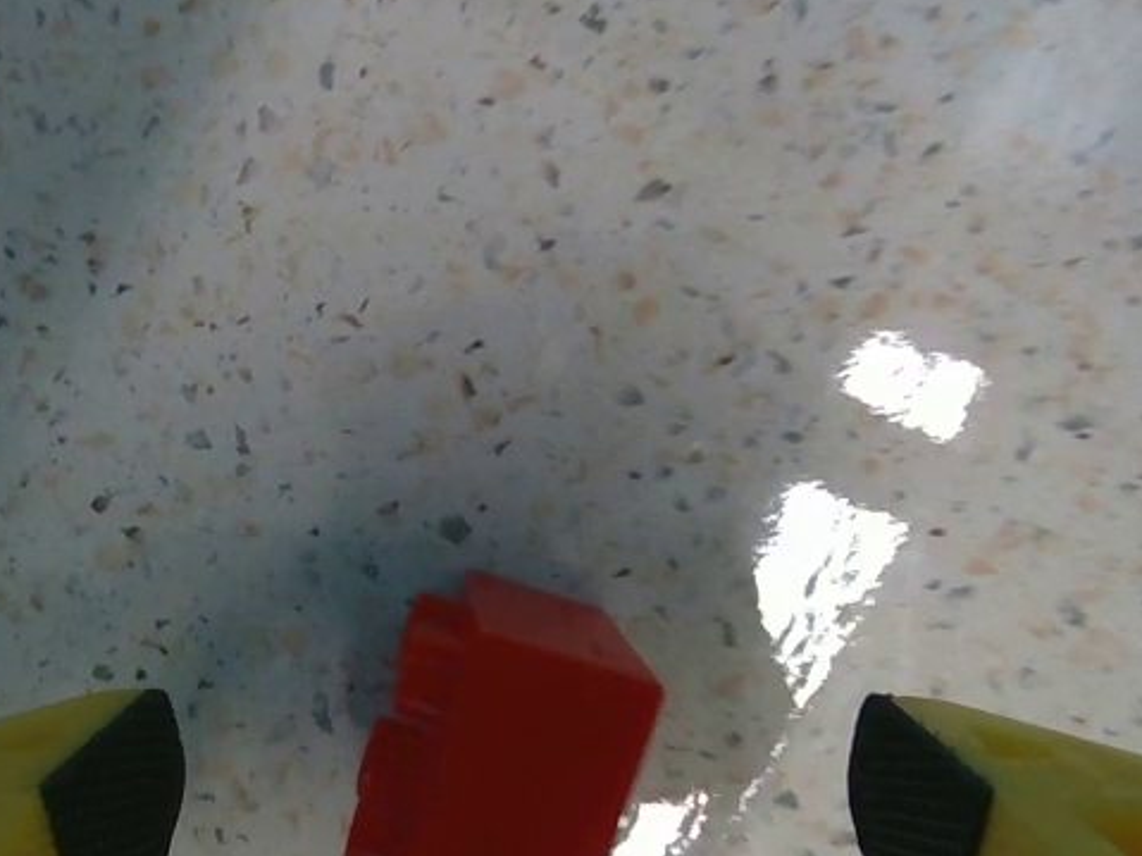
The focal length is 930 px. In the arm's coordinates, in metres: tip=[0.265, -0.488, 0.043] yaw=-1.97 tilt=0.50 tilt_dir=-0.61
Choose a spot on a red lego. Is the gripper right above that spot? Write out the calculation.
Red lego: pixel (499, 771)
Where the gripper would land: (515, 742)
Gap right in the picture ≈ -0.002 m
Gap up in the picture ≈ -0.001 m
Picture right, in the arm's axes = (cos(yaw), sin(yaw)) = (cos(-1.97), sin(-1.97)) = (-0.389, -0.921)
Picture up, in the arm's axes = (-sin(yaw), cos(yaw)) = (0.921, -0.389)
Move = gap right × picture right + gap up × picture up = -0.002 × (-0.389, -0.921) + (-0.001) × (0.921, -0.389) = (0.000, 0.002) m
Goal = tip + move = (0.265, -0.488) + (0.000, 0.002) = (0.265, -0.486) m
Length of the move = √(0.000² + 0.002²) = 0.002 m
Lined up (within 0.02 m)? 0.002 < 0.02, so yes
